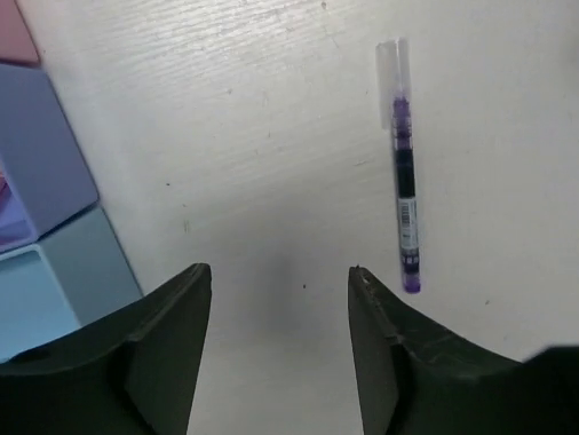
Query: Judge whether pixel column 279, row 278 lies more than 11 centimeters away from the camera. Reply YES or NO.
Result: YES
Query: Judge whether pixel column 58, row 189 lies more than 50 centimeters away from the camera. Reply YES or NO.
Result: NO
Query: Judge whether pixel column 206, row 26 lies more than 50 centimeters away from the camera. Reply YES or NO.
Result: NO
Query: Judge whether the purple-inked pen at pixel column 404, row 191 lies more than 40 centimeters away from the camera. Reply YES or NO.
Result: NO
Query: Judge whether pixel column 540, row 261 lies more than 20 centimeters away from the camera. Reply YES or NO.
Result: YES
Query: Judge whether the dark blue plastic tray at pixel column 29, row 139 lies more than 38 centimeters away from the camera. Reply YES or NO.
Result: NO
